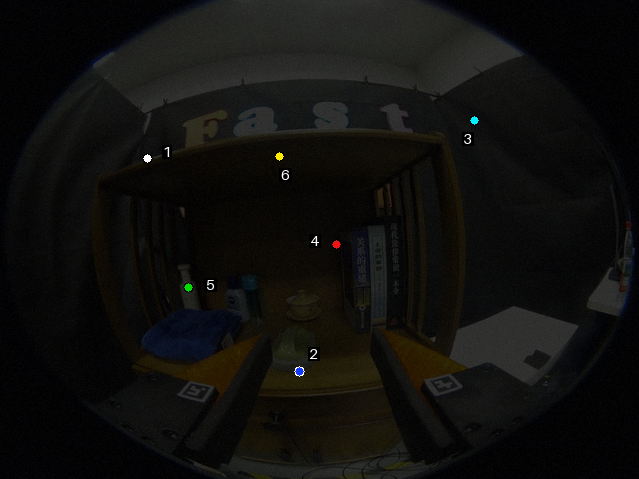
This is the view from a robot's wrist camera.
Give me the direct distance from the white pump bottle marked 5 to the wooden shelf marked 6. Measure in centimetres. 43.3cm
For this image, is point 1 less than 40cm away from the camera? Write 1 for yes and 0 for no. 0
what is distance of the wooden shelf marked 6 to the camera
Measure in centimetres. 30.9cm
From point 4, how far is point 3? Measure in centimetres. 144.3cm
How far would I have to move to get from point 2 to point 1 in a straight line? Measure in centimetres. 140.2cm
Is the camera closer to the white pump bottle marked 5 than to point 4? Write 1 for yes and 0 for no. 1
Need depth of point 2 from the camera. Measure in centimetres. 29.9cm
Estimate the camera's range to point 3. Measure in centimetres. 96.8cm
